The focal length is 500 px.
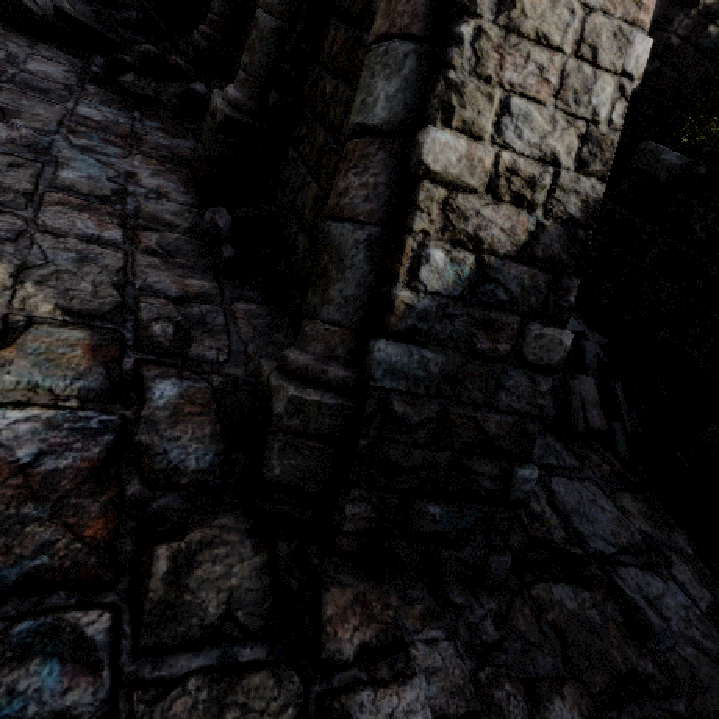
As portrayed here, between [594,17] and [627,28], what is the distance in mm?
253

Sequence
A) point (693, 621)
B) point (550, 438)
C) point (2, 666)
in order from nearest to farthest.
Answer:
point (2, 666), point (693, 621), point (550, 438)

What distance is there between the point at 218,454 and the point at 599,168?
3.22 meters

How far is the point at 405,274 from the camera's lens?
3.10 metres

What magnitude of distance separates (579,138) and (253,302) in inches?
130

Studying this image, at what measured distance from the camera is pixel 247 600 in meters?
2.83

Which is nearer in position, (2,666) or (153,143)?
(2,666)

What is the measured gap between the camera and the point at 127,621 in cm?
246

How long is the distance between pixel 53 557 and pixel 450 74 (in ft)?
11.4

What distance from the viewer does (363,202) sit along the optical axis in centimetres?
332

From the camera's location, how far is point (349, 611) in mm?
3072

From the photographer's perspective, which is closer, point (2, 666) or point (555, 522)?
point (2, 666)

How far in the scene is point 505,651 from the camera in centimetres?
339

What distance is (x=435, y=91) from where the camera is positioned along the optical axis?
3050 millimetres

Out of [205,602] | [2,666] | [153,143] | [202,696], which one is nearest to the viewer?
[2,666]

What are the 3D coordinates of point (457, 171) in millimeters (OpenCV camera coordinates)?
(586, -1153, 3052)

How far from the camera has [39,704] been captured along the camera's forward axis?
6.84 feet

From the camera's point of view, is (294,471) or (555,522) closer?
(294,471)

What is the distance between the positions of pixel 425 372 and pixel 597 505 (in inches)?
121

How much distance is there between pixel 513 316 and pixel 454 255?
1.95 ft

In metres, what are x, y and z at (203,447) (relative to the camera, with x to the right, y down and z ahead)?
(-1.10, 0.62, 3.47)

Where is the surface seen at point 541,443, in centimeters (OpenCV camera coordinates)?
(196, 89, 569)

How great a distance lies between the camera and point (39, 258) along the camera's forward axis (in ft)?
13.8
